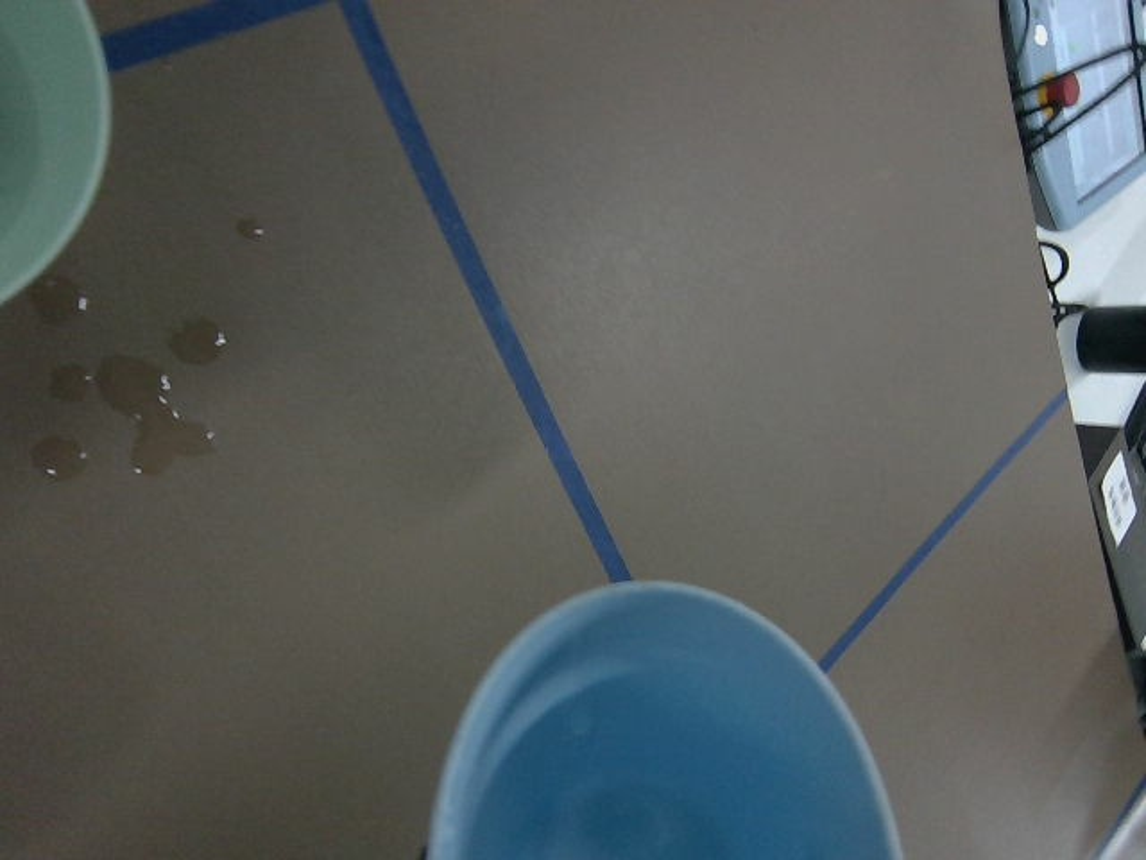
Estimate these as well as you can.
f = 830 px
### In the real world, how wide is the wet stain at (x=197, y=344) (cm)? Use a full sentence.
To fit around the wet stain at (x=197, y=344), the fingers should spread 1.4 cm.

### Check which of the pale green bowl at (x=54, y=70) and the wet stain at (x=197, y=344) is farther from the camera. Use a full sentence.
Depth comparison of the pale green bowl at (x=54, y=70) and the wet stain at (x=197, y=344): the farther is the wet stain.

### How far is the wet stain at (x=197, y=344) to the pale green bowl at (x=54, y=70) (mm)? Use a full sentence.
From the wet stain at (x=197, y=344) to the pale green bowl at (x=54, y=70) it is 82 mm.

